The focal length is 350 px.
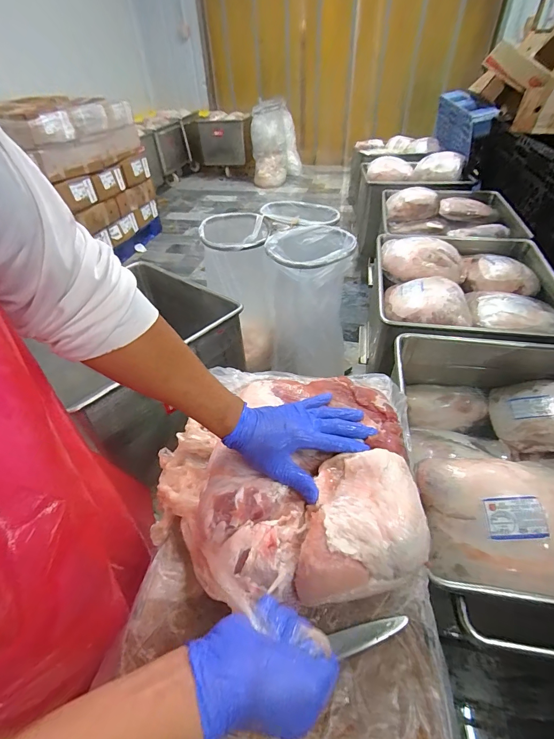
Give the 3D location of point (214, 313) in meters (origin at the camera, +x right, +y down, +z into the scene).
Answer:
(-0.246, -0.219, 1.369)

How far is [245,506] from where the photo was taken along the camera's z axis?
0.431 metres

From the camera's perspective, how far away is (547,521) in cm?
66.0

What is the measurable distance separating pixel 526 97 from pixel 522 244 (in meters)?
0.622

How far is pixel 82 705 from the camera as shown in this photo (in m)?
0.248

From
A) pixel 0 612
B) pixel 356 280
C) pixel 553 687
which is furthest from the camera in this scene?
pixel 356 280

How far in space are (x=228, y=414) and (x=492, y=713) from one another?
1154 millimetres

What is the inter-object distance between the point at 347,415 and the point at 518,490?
46.9cm

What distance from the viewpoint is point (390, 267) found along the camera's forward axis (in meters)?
1.383

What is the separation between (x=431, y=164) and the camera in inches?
80.07

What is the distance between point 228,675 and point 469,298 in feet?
4.117

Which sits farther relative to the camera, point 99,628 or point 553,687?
point 553,687

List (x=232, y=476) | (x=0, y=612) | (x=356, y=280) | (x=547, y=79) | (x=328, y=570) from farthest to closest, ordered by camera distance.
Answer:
(x=356, y=280) → (x=547, y=79) → (x=232, y=476) → (x=328, y=570) → (x=0, y=612)

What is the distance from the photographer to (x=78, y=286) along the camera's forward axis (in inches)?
11.87

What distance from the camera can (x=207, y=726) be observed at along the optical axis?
24.4 centimetres

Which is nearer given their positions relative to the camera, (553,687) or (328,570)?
(328,570)

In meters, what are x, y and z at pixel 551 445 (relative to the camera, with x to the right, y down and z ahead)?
(0.678, 0.187, 0.864)

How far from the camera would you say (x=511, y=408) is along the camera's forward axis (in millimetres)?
936

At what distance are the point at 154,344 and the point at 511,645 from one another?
72.9 centimetres

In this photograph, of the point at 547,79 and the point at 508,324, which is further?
the point at 547,79

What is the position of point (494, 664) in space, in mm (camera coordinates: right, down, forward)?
(602, 818, 968)

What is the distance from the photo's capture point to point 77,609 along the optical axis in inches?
15.88

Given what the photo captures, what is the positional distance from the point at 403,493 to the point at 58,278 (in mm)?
414
